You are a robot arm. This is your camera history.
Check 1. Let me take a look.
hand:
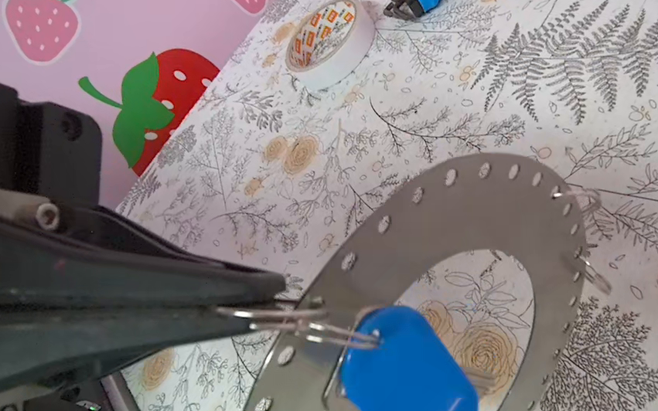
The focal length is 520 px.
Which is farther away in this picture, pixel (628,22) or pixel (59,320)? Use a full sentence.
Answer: Of the pair pixel (628,22) and pixel (59,320), the one farther out is pixel (628,22).
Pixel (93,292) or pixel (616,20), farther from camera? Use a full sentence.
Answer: Of pixel (93,292) and pixel (616,20), the camera is farther from pixel (616,20).
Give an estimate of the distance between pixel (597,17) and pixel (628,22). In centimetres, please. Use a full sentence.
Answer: Going straight from pixel (597,17) to pixel (628,22) covers 2.4 centimeters.
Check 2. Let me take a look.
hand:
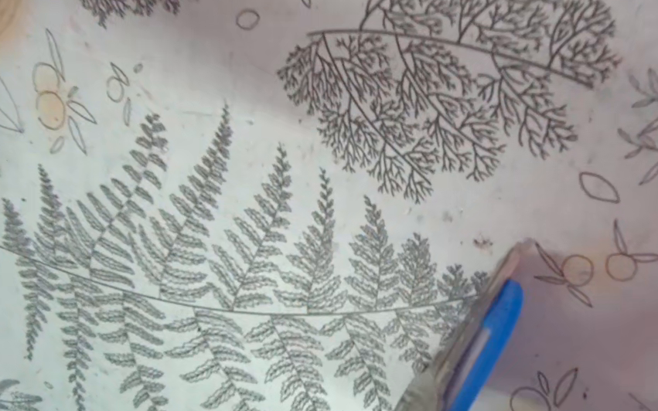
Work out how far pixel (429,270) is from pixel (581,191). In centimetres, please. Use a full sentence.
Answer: The segment joining pixel (429,270) and pixel (581,191) has a length of 3.9 centimeters.
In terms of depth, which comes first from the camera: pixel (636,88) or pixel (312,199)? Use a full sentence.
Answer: Between pixel (312,199) and pixel (636,88), the nearer to the camera turns out to be pixel (636,88).
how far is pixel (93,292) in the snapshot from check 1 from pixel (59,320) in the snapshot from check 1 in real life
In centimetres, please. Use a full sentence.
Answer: Pixel (59,320) in the snapshot from check 1 and pixel (93,292) in the snapshot from check 1 sit about 0.7 centimeters from each other.
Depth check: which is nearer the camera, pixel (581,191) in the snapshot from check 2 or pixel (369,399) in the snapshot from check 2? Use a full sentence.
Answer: In the depth comparison of pixel (581,191) in the snapshot from check 2 and pixel (369,399) in the snapshot from check 2, the closer one is pixel (581,191) in the snapshot from check 2.
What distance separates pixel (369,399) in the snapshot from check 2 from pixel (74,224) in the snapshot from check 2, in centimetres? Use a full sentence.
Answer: Measured point to point, pixel (369,399) in the snapshot from check 2 and pixel (74,224) in the snapshot from check 2 are 10.0 centimeters apart.
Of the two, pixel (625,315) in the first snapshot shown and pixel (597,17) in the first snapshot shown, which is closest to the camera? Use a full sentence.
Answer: Between pixel (597,17) in the first snapshot shown and pixel (625,315) in the first snapshot shown, the nearer to the camera turns out to be pixel (625,315) in the first snapshot shown.
